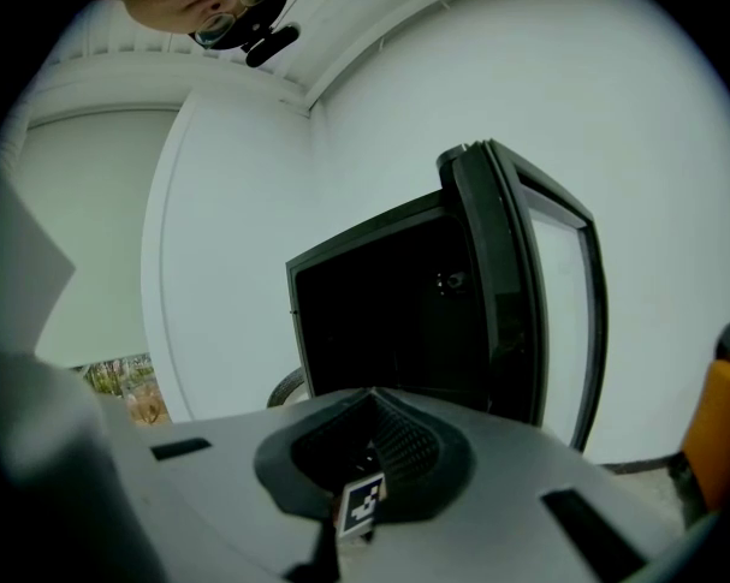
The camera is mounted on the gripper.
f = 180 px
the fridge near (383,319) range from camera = 514 millimetres.
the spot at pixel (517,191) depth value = 96 millimetres.
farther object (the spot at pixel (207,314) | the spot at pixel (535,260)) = The spot at pixel (207,314).
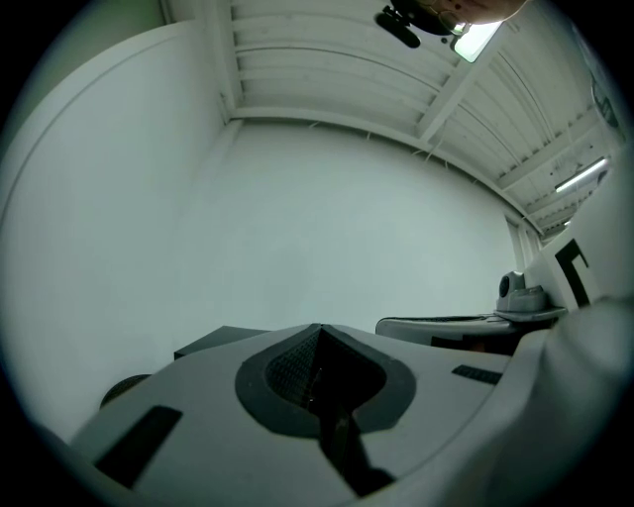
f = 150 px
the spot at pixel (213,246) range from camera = 812 millimetres.
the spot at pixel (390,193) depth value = 1149 millimetres.
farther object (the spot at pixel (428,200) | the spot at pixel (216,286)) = The spot at pixel (428,200).
